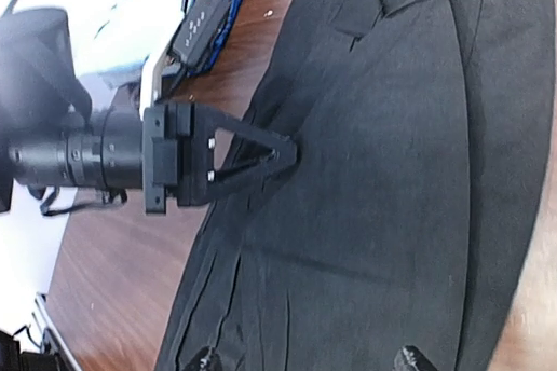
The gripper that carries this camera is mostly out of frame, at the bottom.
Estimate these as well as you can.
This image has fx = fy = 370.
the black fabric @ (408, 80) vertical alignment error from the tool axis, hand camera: 1.9 inches up
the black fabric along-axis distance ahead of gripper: 7.6 inches
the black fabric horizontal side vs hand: right
